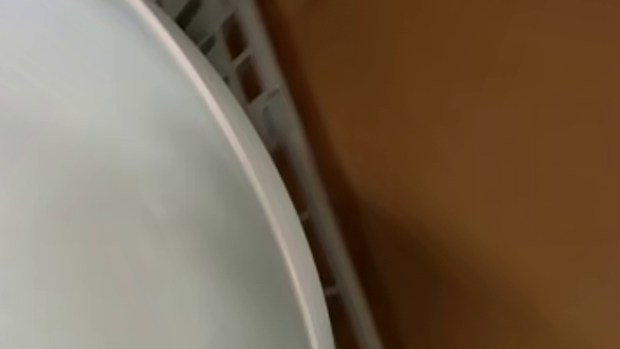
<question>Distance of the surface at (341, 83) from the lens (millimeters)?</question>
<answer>479 mm</answer>
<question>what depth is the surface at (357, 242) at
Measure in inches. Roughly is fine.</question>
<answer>19 in</answer>
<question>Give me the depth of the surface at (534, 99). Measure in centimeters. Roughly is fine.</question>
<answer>36 cm</answer>
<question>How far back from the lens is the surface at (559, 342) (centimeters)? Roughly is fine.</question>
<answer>37 cm</answer>
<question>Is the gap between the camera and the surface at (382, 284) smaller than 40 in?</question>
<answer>yes</answer>
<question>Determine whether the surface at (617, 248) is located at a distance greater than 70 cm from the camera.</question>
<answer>no</answer>
